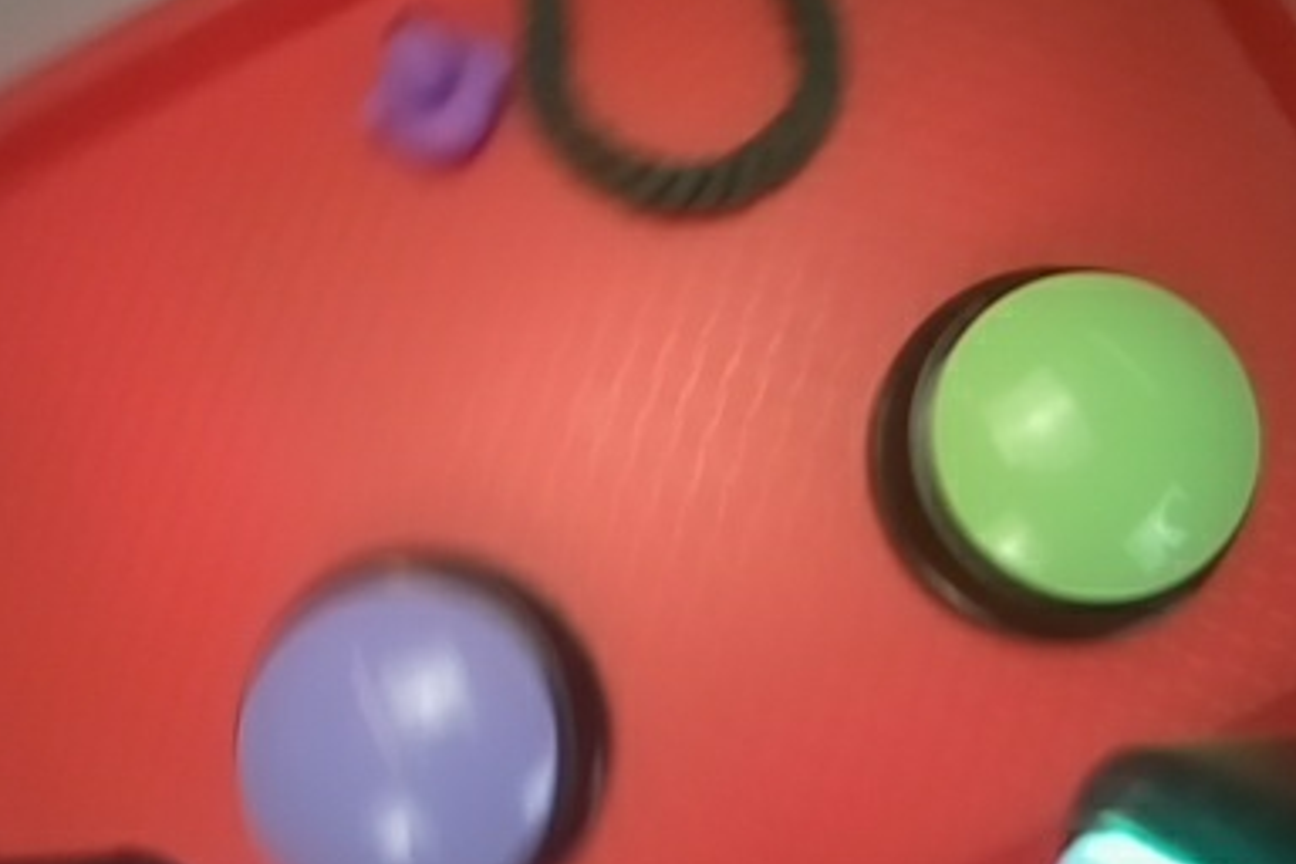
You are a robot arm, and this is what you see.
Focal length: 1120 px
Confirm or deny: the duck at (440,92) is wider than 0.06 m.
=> No.
